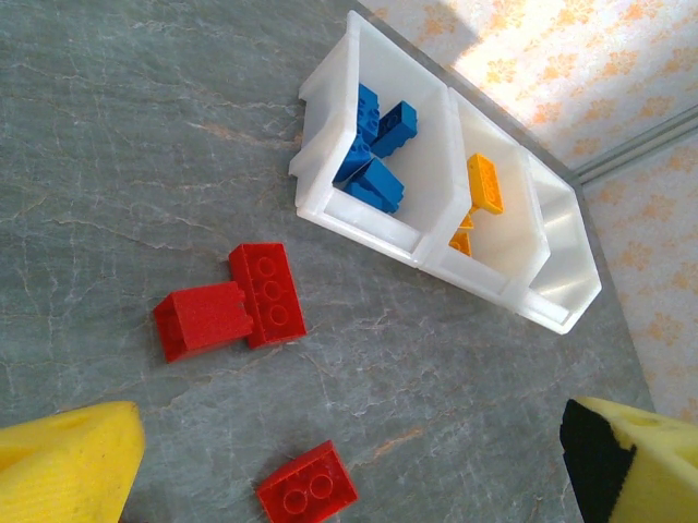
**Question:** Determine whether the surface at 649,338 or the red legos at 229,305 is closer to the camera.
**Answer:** red legos at 229,305

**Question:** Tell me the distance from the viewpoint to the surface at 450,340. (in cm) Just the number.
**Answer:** 39.6

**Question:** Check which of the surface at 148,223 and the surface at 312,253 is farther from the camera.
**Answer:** surface at 312,253

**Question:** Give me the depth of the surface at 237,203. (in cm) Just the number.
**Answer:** 30.3

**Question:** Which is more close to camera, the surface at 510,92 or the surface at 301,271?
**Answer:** surface at 301,271

